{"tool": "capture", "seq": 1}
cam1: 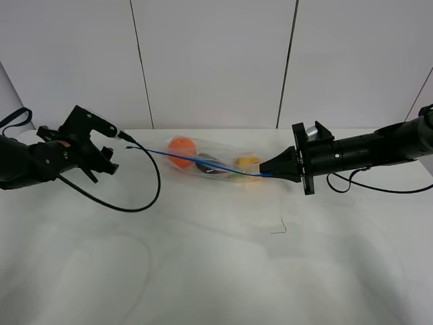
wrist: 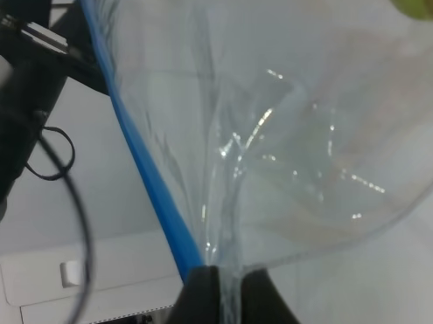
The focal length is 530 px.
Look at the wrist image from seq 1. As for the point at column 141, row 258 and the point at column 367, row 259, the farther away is the point at column 141, row 258.
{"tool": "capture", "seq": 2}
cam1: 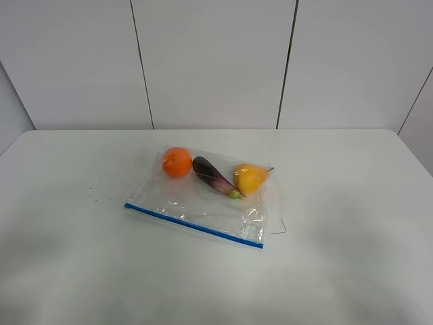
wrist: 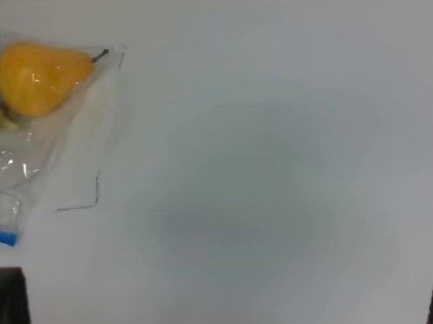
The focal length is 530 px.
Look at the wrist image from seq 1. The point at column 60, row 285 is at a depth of 1.52 meters.
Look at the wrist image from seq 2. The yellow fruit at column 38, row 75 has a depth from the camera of 0.50 meters.
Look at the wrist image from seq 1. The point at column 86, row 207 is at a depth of 0.96 meters.
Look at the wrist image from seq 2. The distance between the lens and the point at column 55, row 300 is 0.41 meters.
